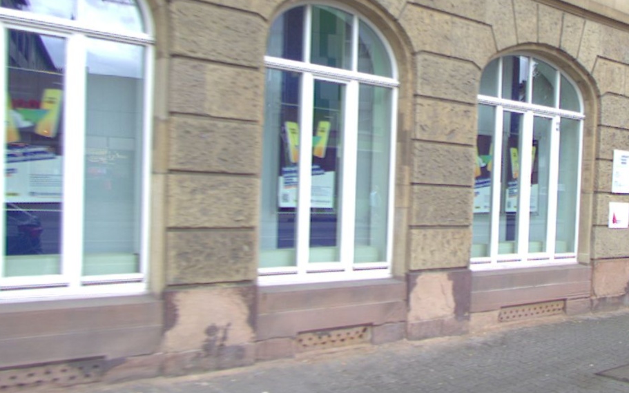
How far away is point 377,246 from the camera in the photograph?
636 centimetres

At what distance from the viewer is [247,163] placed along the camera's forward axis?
518 centimetres

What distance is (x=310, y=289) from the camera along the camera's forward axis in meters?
5.55

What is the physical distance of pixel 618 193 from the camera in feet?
26.7

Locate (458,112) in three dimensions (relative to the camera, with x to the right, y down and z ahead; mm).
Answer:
(1371, -769, 6445)

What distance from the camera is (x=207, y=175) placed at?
4961 mm

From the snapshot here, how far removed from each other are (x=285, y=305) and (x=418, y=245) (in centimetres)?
147

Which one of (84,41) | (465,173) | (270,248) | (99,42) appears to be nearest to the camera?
(84,41)

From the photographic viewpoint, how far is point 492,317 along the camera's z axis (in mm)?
6871

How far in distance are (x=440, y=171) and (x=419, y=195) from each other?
334mm

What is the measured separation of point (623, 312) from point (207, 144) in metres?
5.63

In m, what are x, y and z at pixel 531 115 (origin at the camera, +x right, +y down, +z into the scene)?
(2.41, -0.86, 7.43)

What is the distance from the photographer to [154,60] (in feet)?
16.3

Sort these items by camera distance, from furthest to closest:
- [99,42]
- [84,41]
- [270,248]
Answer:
[270,248] → [99,42] → [84,41]

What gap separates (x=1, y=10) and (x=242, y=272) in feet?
7.47

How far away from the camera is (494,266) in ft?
23.2

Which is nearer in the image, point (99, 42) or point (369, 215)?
point (99, 42)

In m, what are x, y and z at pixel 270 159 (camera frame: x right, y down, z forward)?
(-0.38, -0.31, 6.04)

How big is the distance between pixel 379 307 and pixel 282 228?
109cm

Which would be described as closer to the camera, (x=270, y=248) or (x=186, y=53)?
(x=186, y=53)

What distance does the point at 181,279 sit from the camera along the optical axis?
487 centimetres

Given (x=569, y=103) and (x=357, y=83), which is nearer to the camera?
(x=357, y=83)

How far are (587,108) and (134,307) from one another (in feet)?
19.0
